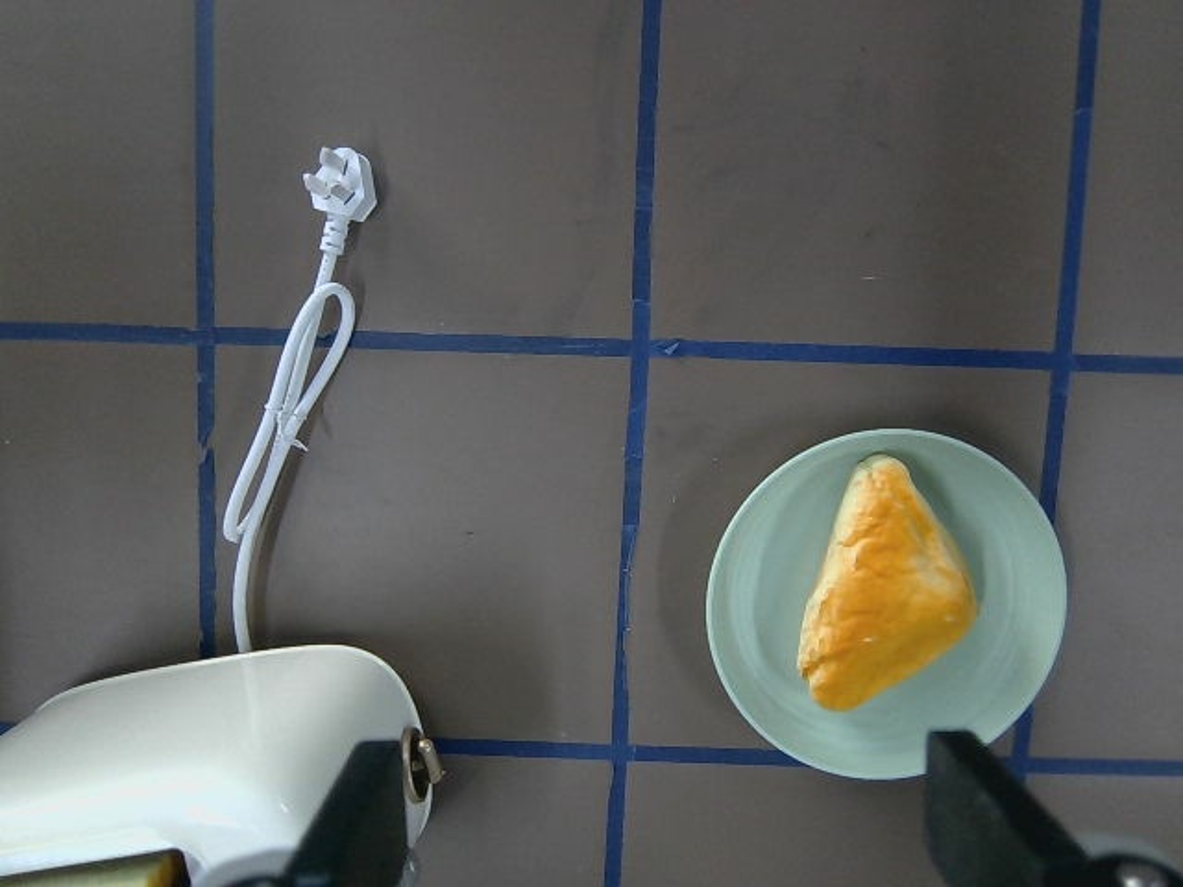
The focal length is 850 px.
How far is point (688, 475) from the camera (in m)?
0.488
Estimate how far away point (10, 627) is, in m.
0.504
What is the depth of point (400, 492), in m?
0.491
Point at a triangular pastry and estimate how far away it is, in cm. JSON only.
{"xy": [893, 601], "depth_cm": 44.3}
